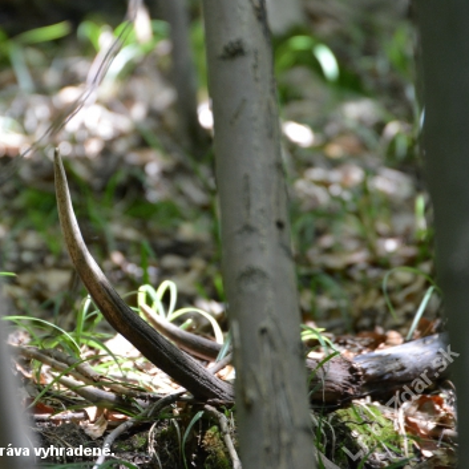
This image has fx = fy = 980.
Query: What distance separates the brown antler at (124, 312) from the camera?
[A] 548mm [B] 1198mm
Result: B
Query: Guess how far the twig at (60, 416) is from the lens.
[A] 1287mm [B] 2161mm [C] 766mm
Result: A
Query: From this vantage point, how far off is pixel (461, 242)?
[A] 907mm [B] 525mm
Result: A
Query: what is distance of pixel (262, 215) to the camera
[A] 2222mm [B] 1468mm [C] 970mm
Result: C
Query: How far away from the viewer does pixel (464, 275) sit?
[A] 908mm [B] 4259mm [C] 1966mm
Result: A
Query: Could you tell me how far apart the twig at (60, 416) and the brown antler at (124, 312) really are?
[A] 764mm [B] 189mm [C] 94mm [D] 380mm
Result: B
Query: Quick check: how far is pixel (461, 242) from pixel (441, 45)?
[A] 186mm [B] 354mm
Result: A
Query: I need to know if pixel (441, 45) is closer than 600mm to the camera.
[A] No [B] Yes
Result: A
